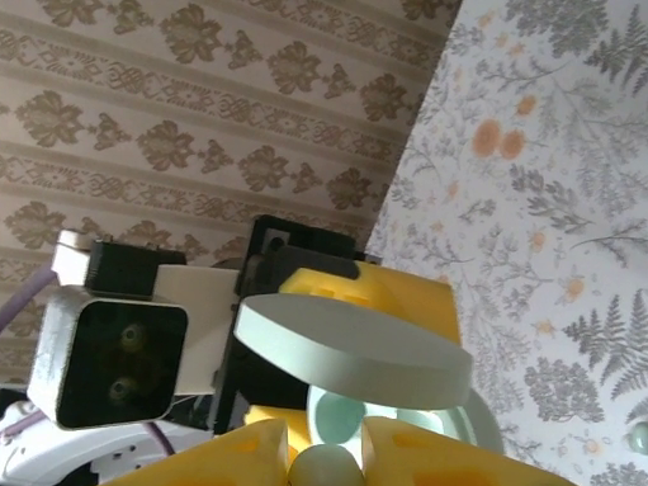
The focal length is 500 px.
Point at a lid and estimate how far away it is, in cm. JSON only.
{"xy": [353, 347], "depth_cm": 9.2}
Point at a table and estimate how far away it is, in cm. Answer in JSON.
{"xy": [620, 138], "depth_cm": 38.6}
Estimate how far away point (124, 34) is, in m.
0.570
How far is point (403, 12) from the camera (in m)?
0.656
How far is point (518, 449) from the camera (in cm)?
42.9
